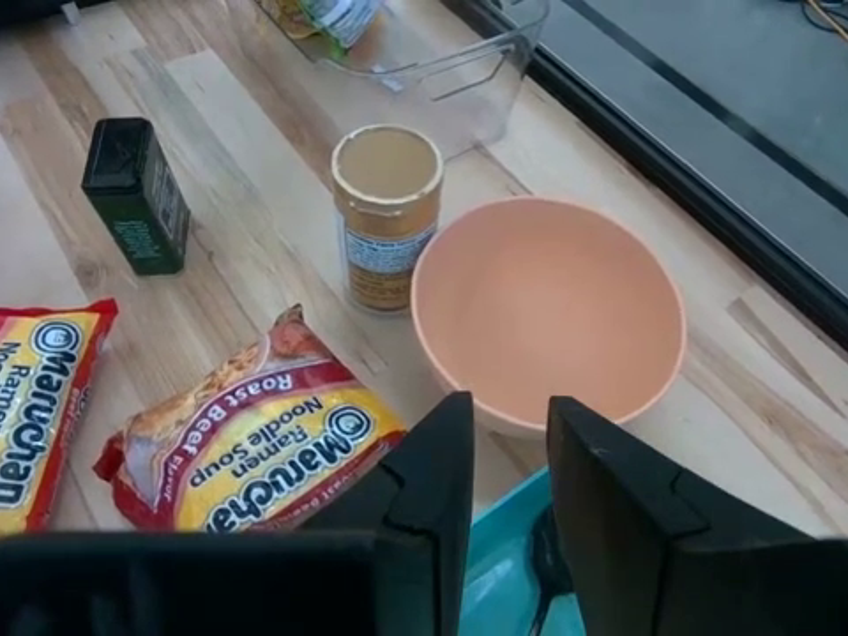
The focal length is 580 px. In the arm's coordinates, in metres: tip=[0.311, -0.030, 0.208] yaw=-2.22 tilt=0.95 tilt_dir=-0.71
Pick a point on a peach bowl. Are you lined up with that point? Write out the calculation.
Peach bowl: pixel (550, 308)
Spot straight below the gripper: (441, 593)
Offset right in the image: about 0.064 m
Offset up in the image: about 0.167 m
Image right, in the arm's axes = (cos(yaw), sin(yaw)) = (cos(-2.22), sin(-2.22)) = (-0.605, -0.797)
Image up, in the arm's axes = (-sin(yaw), cos(yaw)) = (0.797, -0.605)
Move = offset right * image right + offset up * image up = 0.064 * (-0.605, -0.797) + 0.167 * (0.797, -0.605) = (0.094, -0.152) m
New position = tip + move = (0.311, -0.030) + (0.094, -0.152) = (0.405, -0.182) m
Length of the move = sqrt(0.094^2 + (-0.152)^2) = 0.179 m
Lined up (within 0.02 m)? 0.179 >= 0.02, so no
